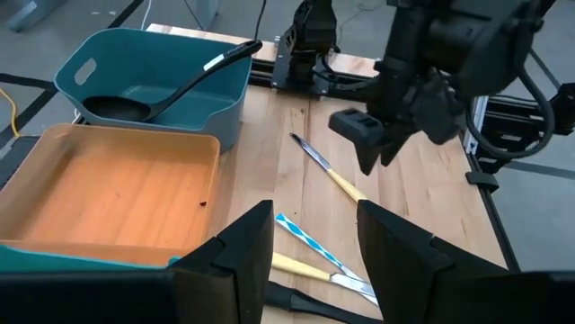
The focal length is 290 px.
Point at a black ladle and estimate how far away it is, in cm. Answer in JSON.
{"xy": [112, 107], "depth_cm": 49.9}
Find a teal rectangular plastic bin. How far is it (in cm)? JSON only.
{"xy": [135, 64], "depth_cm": 55.5}
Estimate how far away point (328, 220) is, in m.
0.468
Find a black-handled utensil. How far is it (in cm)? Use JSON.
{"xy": [286, 298], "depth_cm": 36.6}
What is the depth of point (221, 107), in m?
0.586
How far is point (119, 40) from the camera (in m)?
0.518
